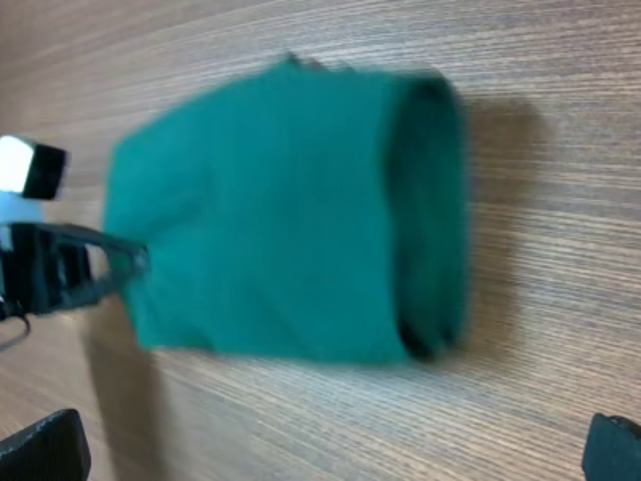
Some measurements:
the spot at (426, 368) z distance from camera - 11 inches
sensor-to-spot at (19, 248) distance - 14 inches
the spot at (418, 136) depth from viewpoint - 10 inches
